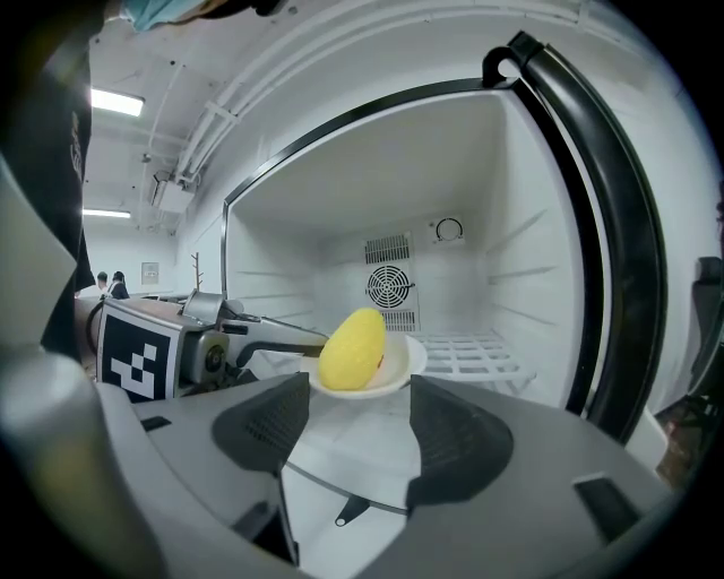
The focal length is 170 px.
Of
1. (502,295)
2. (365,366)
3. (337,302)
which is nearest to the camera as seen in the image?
(365,366)

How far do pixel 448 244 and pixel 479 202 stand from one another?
0.085 m

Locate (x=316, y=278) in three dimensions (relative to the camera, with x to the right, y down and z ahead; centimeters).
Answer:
(-9.5, -2.4, 39.0)

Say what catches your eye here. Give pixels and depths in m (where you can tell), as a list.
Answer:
- fridge (453, 170): 0.169 m
- round fan grille (389, 285): 0.317 m
- white wire shelf (475, 351)

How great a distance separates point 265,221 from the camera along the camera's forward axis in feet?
0.875

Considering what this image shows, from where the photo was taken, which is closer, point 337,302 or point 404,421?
point 404,421

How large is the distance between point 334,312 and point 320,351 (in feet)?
0.748

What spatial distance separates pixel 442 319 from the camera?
0.281 metres

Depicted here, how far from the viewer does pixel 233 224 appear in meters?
0.226

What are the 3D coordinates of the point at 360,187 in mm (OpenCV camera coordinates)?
(4, -141, 215)

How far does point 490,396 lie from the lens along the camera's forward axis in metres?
0.061

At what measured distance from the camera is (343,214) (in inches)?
11.48

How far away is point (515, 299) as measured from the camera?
143 mm

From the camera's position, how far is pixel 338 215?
0.295 metres

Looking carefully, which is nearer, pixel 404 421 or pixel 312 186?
pixel 312 186

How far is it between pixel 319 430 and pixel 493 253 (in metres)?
0.395

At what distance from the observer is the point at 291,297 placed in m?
0.325

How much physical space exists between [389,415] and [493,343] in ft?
0.748
